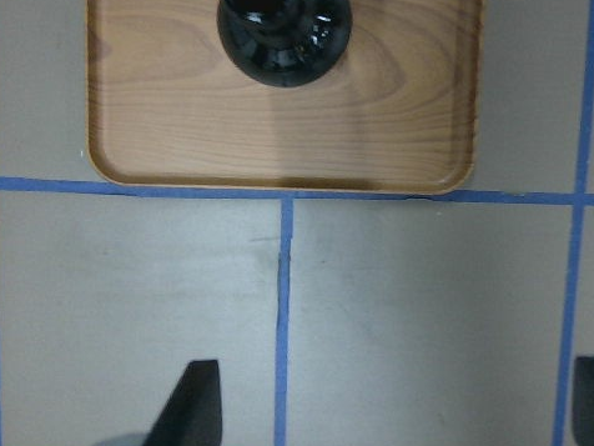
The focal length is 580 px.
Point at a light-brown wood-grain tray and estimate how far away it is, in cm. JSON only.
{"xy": [176, 116], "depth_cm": 46.6}
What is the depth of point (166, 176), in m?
0.471
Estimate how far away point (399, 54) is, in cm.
46.4
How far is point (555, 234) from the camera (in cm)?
48.4
